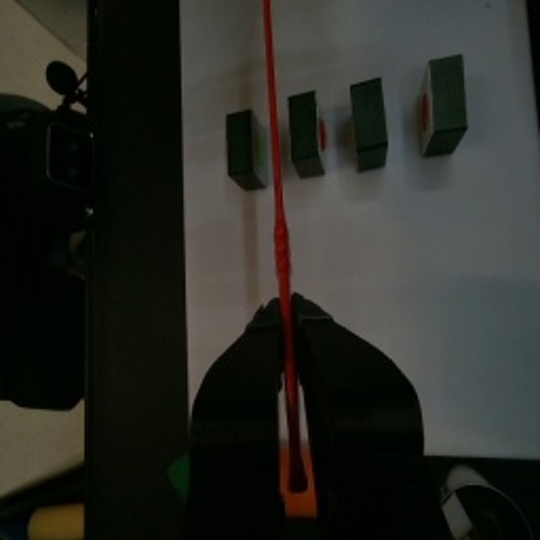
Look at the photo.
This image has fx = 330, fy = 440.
> Now determine: the surface at (127, 197) or the surface at (500, 454), which is farther from the camera?
surface at (127, 197)
> What is the depth value of the surface at (243, 203), in m? Leave out the unit.
0.287
> Could you estimate how far the surface at (399, 233) is from the camera, in m? Leave out the unit.
0.245
> From this vantage point, how far off is the surface at (475, 311), in m? Leave out the unit.
0.225
> What is the distance between the surface at (399, 233) and the surface at (243, 203), measured point to point, in m? Leave out the unit.
0.129
